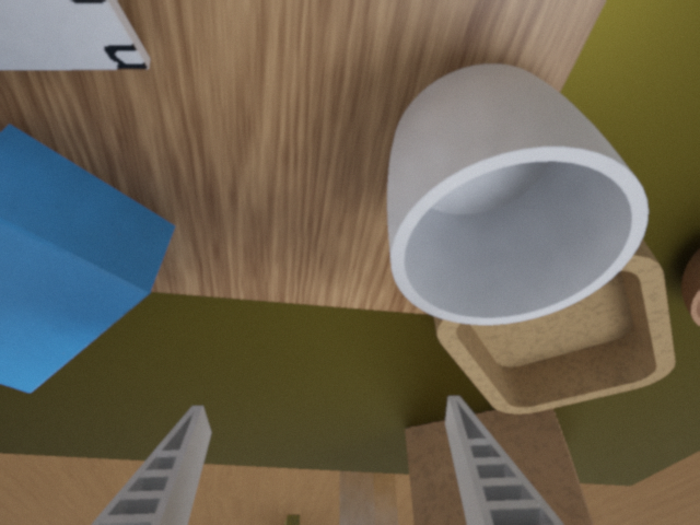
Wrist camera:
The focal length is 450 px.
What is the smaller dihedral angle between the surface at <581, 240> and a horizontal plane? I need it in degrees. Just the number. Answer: 88
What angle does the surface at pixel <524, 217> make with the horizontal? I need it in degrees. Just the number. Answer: 83
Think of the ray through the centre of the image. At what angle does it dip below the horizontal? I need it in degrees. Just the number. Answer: 43
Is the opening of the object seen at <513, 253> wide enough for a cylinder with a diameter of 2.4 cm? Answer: Yes
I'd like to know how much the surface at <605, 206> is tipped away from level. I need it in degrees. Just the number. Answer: 88
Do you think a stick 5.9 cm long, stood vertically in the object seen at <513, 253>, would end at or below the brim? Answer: No
